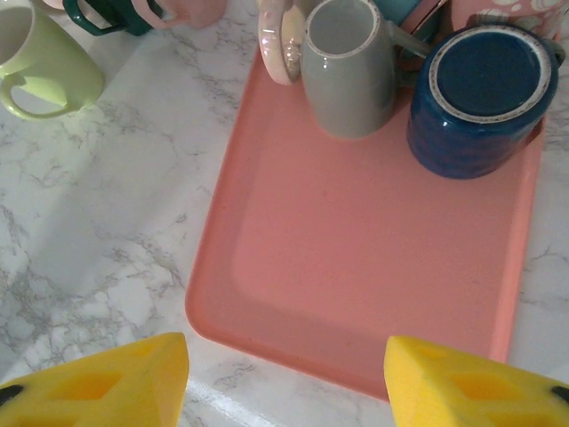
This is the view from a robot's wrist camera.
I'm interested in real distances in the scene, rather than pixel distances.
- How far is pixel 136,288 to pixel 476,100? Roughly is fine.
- 0.34 meters
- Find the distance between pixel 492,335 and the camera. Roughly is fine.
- 0.26 meters
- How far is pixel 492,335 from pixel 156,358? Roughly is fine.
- 0.27 meters
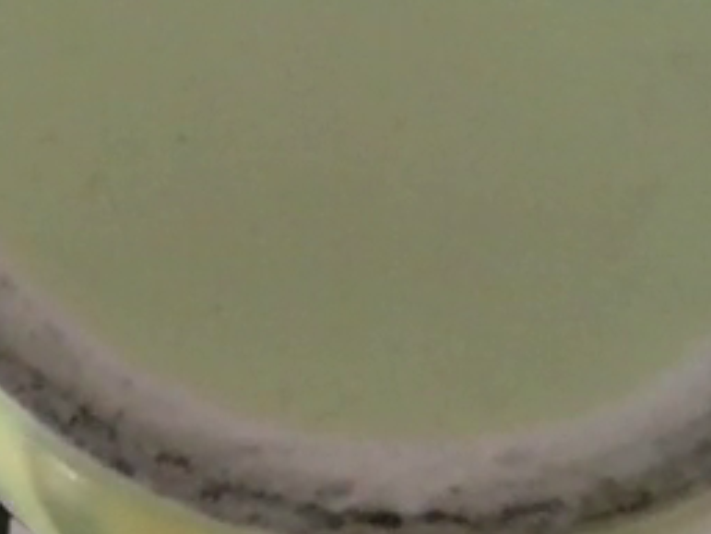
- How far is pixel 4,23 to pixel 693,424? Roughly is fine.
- 0.04 meters
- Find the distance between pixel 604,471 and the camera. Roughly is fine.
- 0.05 meters
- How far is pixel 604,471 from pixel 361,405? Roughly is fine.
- 0.01 meters
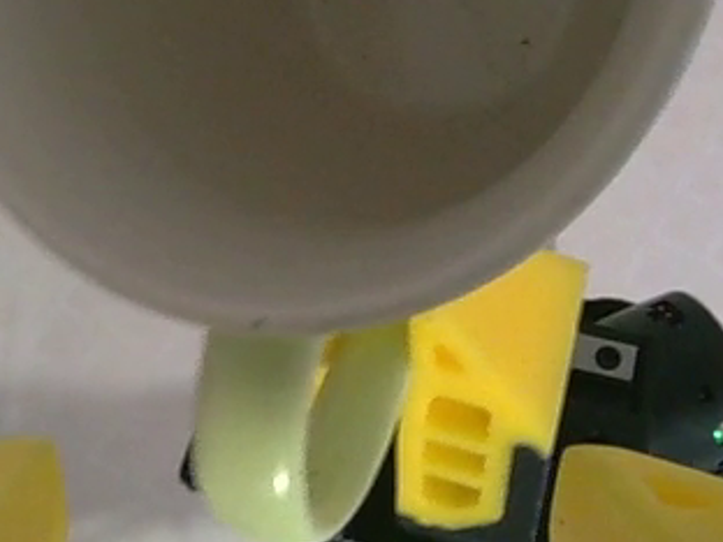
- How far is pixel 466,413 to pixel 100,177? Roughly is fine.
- 0.08 meters
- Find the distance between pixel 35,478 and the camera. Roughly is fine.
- 0.09 meters
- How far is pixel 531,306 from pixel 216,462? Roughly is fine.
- 0.06 meters
